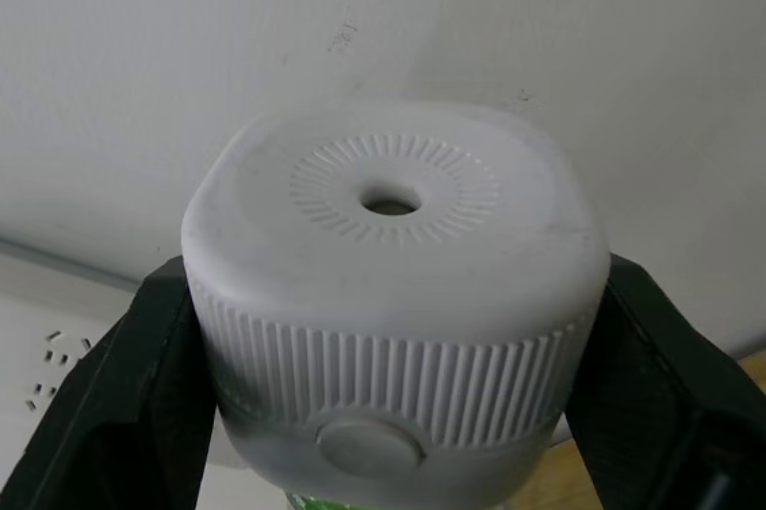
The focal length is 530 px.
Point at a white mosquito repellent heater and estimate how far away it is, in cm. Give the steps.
Position in the image: (397, 261)
Endpoints: (196, 309), (596, 309)
Size in the image = 596 - 196 = 400 px
Actual size: about 5.0 cm
Depth = focal length * actual size / size in the image = 530 * 5.0 / 400 = 6.6 cm
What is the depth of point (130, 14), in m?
0.160
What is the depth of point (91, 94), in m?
0.179
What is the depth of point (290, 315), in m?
0.060
